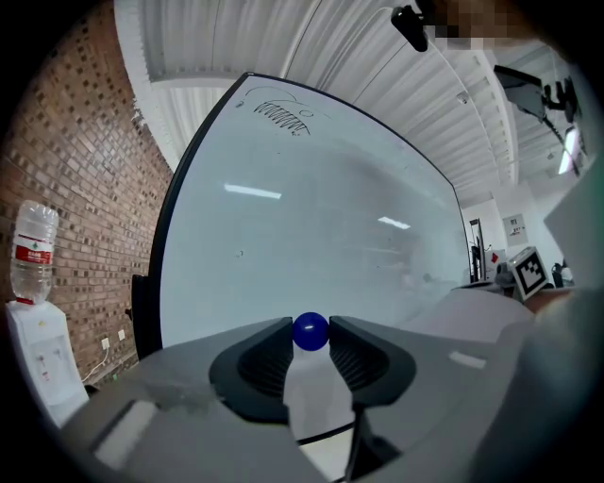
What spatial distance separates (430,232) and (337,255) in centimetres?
36.8

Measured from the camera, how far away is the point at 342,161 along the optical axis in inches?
10.49

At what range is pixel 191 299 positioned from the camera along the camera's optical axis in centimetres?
14.1

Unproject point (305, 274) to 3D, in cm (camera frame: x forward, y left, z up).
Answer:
(19.7, -0.1, -4.3)

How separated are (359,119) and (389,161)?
16.5 centimetres

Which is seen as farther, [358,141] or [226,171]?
[358,141]

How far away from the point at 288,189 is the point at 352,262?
0.158 m

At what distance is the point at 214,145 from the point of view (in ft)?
0.595

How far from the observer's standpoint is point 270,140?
0.218 m

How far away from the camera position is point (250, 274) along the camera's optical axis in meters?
0.173

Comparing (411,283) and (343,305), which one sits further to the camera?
(411,283)

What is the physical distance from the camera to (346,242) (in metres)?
0.231

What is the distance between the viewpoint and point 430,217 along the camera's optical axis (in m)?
0.374

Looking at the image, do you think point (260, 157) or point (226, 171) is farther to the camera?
point (260, 157)

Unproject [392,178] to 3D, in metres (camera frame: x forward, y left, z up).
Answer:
(0.323, -0.232, 0.175)

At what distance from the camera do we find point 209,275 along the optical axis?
155mm

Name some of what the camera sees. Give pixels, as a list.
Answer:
- small blue ball (311,332)

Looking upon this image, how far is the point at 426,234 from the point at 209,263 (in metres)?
0.507
